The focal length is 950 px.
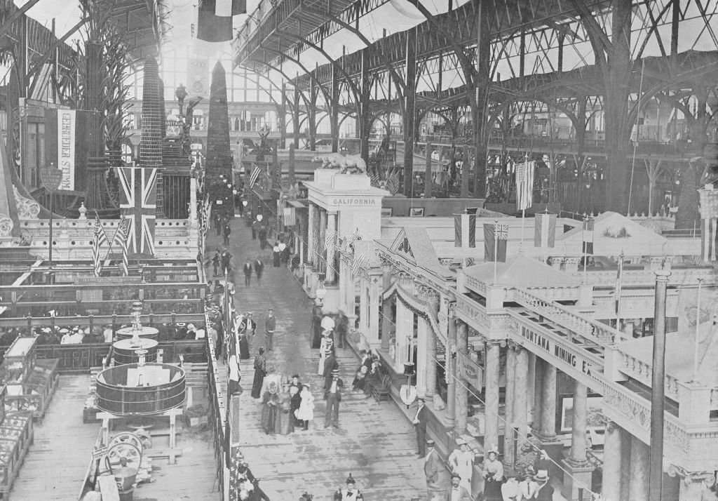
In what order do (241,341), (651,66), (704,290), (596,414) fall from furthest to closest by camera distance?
(651,66), (241,341), (596,414), (704,290)

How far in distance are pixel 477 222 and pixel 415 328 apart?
7231mm

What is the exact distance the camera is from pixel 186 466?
59.8 feet

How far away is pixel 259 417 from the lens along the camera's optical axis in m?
21.8

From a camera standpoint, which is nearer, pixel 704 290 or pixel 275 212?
pixel 704 290

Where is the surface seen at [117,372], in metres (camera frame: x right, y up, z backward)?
(-5.23, -2.64, -20.66)

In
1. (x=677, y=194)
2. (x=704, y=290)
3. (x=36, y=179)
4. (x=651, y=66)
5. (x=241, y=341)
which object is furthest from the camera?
(x=36, y=179)

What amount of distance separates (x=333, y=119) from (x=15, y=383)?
5907 centimetres

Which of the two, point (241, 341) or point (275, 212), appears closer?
point (241, 341)

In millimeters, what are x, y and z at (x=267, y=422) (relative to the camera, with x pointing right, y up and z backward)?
(-1990, -3728, -20734)

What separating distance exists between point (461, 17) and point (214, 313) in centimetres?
2580

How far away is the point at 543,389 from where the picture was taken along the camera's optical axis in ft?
56.0

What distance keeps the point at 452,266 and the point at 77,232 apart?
64.8 ft

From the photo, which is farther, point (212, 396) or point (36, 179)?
point (36, 179)

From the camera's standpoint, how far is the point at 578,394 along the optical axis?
15250 millimetres

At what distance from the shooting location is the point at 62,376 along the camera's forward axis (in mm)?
24156

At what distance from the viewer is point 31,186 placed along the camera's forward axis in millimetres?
52781

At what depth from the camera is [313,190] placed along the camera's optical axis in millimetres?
35312

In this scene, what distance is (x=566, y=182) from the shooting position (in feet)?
186

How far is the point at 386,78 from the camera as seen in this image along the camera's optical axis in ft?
258

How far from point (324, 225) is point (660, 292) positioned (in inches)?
1026

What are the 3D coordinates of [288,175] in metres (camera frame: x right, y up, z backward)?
(-4.65, 4.93, -62.91)

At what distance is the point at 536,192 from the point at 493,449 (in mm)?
42818
